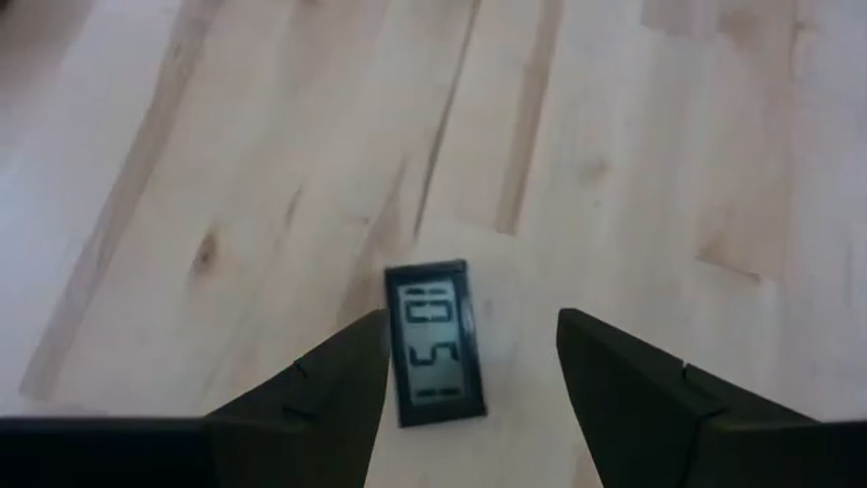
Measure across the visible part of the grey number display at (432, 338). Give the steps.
True span: about 6.0 cm
Opposite edges: (424, 263), (442, 421)
Span in pixels = sqrt((442 - 424)^2 + (421 - 263)^2) = 159 px
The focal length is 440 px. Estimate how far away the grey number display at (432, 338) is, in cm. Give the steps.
Distance from the camera = focal length * true span / span in pixels = 440 * 6.0 / 159 = 16.6 cm
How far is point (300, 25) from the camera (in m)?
0.211
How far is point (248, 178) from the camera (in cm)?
19.1
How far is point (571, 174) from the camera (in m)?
0.208
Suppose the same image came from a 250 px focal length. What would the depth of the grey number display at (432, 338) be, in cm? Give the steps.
Distance from the camera = focal length * true span / span in pixels = 250 * 6.0 / 159 = 9.4 cm
